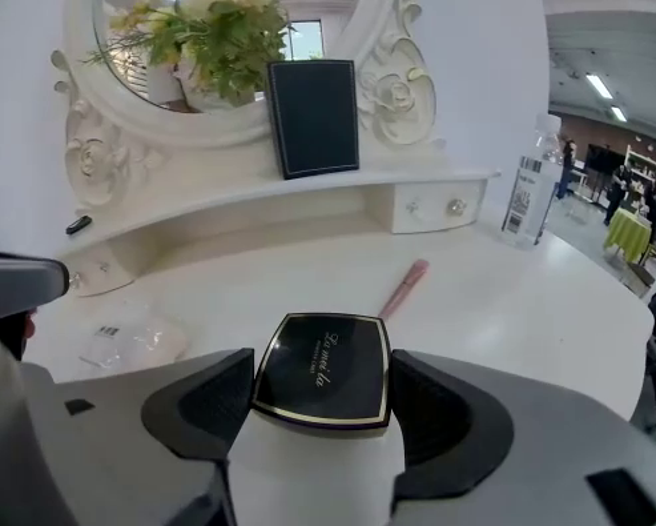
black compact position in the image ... 321,368
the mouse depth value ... Can't see any mouse.
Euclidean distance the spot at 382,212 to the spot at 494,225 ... 19cm.
